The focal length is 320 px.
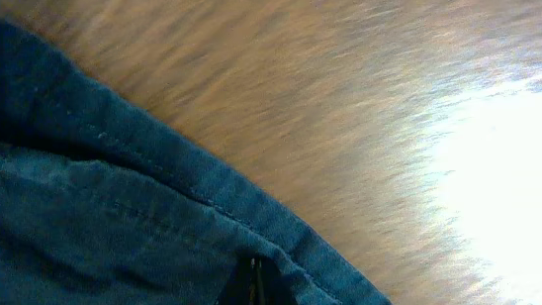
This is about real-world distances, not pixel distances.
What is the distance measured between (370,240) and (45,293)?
0.338 ft

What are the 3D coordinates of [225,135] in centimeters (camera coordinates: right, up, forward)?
(-1.3, 0.5, 8.8)

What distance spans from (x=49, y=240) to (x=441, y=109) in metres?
0.12

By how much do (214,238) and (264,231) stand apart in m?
0.01

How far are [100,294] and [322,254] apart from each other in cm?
7.1

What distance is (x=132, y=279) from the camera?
3.82 inches

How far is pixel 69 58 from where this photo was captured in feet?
0.27

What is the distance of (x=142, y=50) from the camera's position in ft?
0.27

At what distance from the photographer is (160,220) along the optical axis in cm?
9.1

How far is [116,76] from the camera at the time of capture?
0.275 feet

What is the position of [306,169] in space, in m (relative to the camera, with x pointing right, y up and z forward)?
(0.010, -0.005, 0.091)

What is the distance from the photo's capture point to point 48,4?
79 mm

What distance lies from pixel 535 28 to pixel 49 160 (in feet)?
0.43

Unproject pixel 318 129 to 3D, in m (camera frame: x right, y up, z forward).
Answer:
(0.013, 0.006, 0.088)

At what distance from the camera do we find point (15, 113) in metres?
0.08

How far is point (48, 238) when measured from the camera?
3.64 inches

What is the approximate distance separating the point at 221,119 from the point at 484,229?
83 mm

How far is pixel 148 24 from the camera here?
0.08 m
